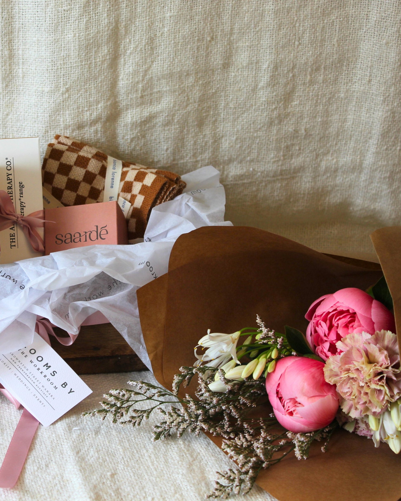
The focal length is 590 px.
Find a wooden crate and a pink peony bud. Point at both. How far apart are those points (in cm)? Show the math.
Wooden crate: pixel (98, 352), depth: about 68.0 cm
Pink peony bud: pixel (345, 319), depth: about 53.6 cm
Difference in the image plane: about 25.3 cm
Depth difference = 68.0 - 53.6 = 14.4 cm
Distance = sqrt(difference in the image plane^2 + depth difference^2) = sqrt(25.3^2 + 14.4^2) = 29.1 cm
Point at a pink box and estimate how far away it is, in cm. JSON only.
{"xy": [83, 226], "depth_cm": 71.1}
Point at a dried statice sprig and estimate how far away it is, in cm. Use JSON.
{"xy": [218, 413], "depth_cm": 56.4}
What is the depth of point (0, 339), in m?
0.618
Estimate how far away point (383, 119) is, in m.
0.787
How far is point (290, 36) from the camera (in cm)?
75.8
